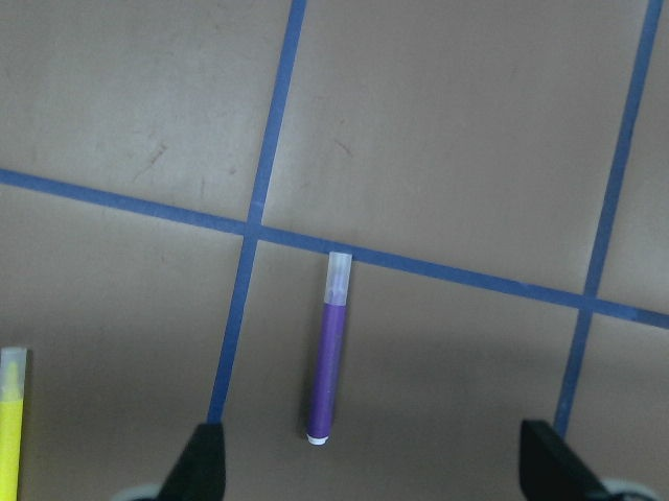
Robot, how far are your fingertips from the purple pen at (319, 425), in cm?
Close to 18 centimeters.

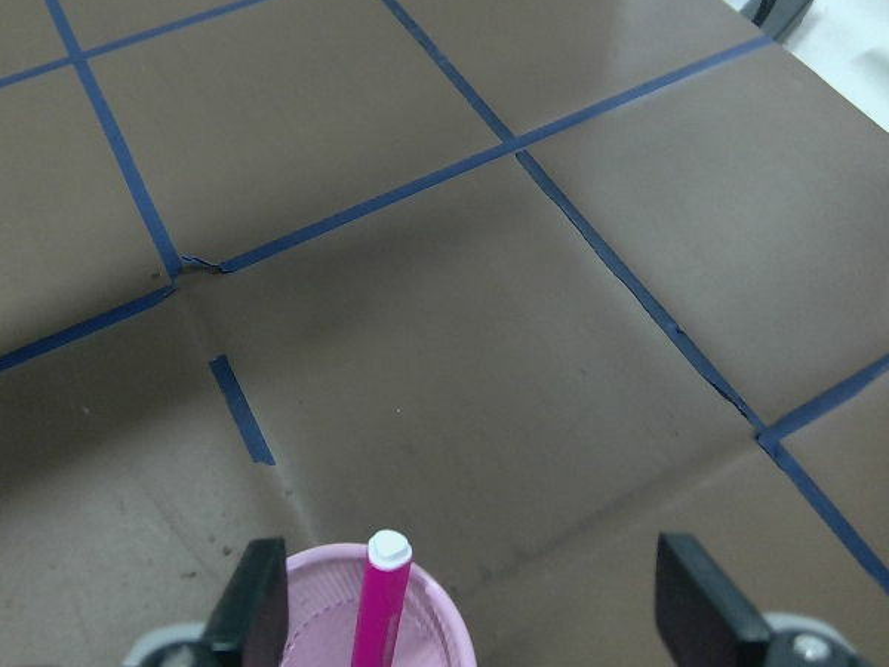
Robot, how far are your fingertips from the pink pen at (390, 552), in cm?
Close to 7 centimeters.

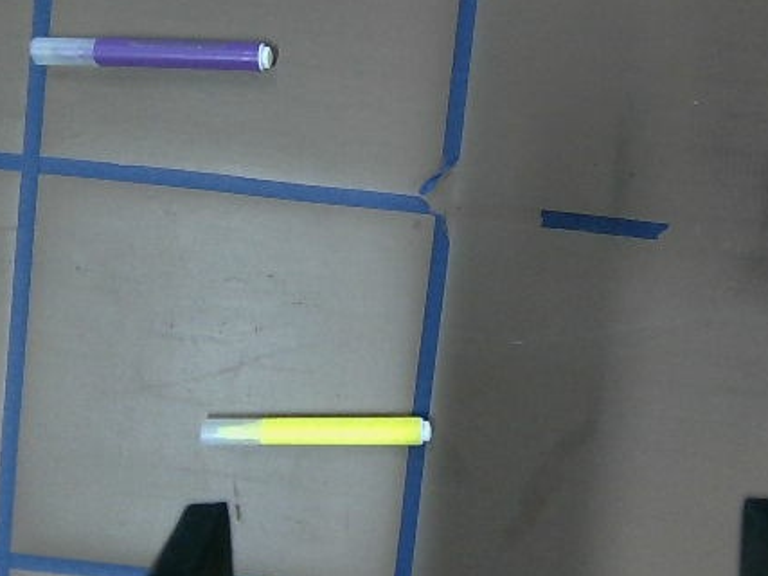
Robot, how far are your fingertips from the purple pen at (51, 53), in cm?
Close to 40 centimeters.

